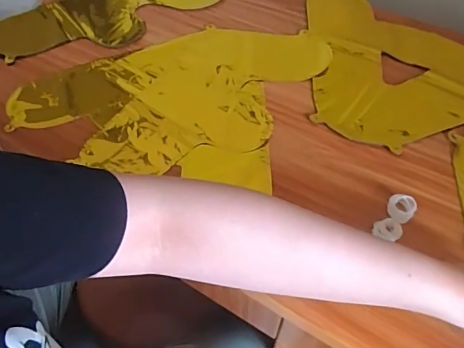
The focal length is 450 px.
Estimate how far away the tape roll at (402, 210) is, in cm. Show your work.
Endpoints: (402, 193), (402, 224)
Actual span ≈ 3.4 cm
Span in pixels = 224 - 193 = 31 px
Distance from the camera = focal length * actual span / span in pixels = 450 * 3.4 / 31 = 49.4 cm
